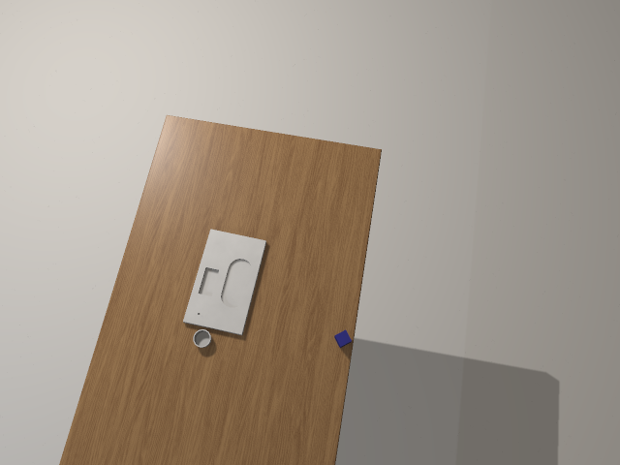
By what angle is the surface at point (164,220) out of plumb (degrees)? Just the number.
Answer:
90
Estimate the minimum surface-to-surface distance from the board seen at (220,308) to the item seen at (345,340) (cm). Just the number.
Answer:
18.4
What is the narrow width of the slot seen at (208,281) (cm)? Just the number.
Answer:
2.9
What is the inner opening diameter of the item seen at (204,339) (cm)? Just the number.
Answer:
3.1
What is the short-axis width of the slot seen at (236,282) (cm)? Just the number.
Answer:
5.1
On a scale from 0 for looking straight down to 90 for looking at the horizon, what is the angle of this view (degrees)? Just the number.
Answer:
19
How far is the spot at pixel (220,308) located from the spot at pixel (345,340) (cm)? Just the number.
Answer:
26.4
